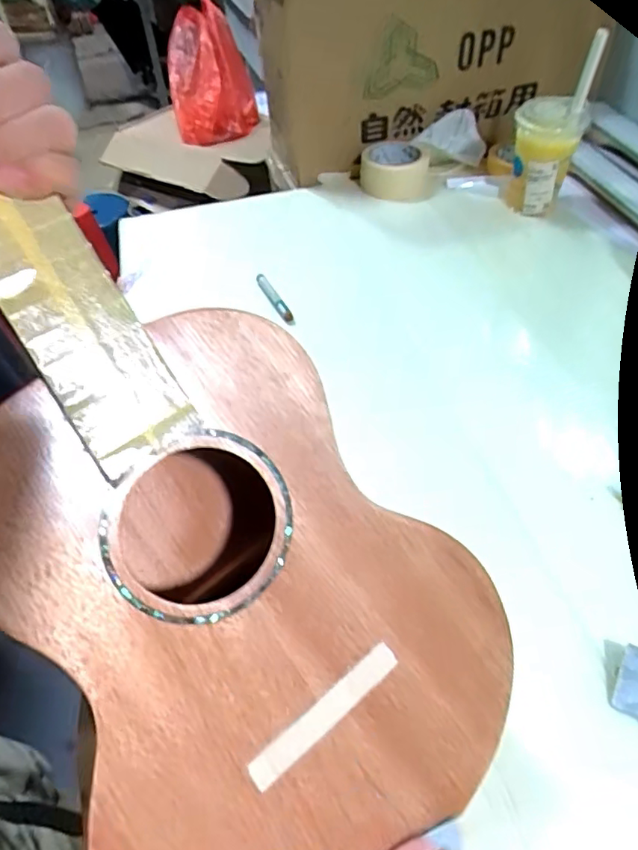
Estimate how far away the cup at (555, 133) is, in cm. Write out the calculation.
Edge pixels: (599, 28), (520, 213)
True size ≈ 26.0 cm
Size in the image = √((599 − 520)² + (213 − 28)²) = 201 px
Focal length ≈ 560 px
Depth = focal length × true size ÷ size in the image = 560 × 26.0 ÷ 201 = 72.4 cm
